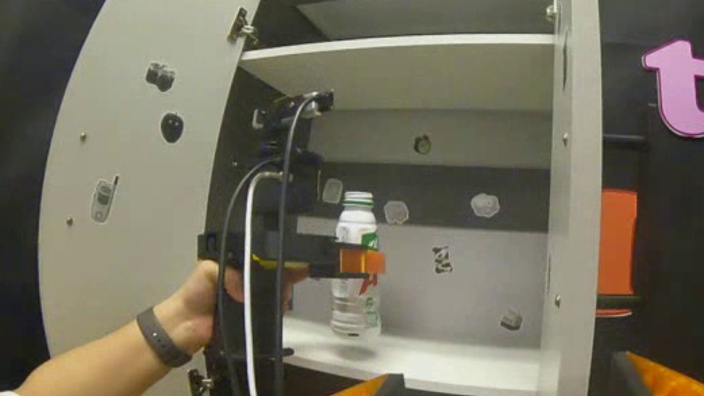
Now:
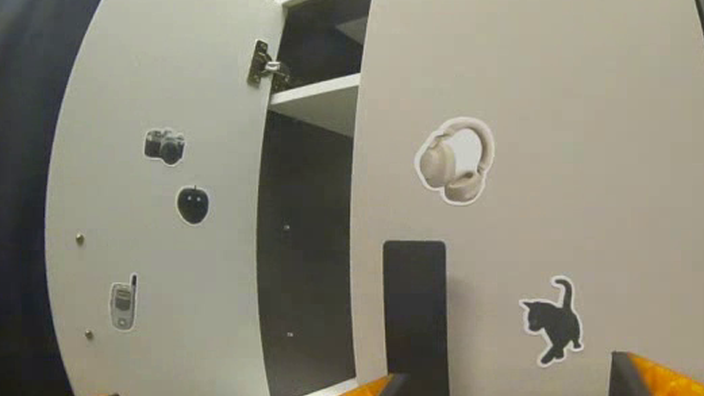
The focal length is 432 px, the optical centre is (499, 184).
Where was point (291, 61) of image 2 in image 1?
[260, 27]
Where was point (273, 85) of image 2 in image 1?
[245, 45]
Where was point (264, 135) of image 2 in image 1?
[232, 82]
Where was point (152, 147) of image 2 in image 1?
[151, 76]
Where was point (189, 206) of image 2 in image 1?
[169, 128]
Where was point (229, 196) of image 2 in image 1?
[198, 126]
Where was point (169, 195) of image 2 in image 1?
[156, 116]
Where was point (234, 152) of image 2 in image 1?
[209, 91]
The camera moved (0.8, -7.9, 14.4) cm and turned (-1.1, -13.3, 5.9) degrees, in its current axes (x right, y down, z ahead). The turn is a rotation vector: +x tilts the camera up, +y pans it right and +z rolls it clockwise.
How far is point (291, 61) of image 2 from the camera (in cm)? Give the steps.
Same point in image 1: (260, 27)
Lens distortion: too large to triangulate
Estimated depth ≈ 53.2 cm
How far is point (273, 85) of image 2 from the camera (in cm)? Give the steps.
Same point in image 1: (245, 45)
Lens distortion: too large to triangulate
Estimated depth ≈ 50.7 cm
